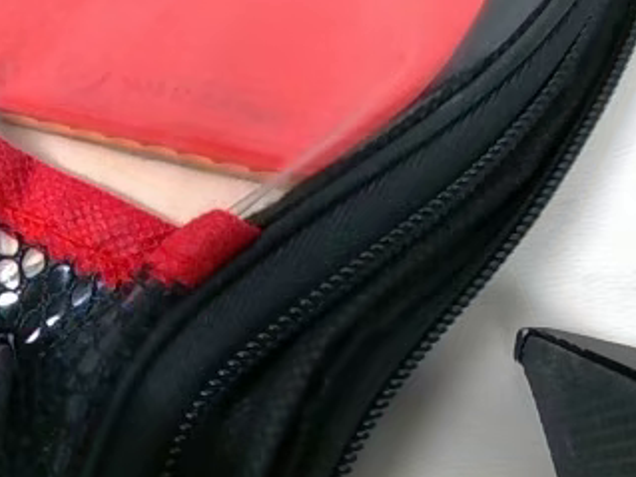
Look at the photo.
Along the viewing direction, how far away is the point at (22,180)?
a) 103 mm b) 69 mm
a) 103 mm
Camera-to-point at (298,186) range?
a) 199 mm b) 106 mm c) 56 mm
b) 106 mm
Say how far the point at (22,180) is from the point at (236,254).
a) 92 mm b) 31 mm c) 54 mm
b) 31 mm
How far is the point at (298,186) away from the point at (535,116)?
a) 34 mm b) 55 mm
a) 34 mm
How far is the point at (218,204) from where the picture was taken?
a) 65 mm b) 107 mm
b) 107 mm
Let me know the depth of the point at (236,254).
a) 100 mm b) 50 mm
a) 100 mm
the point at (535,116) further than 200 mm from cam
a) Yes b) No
b) No
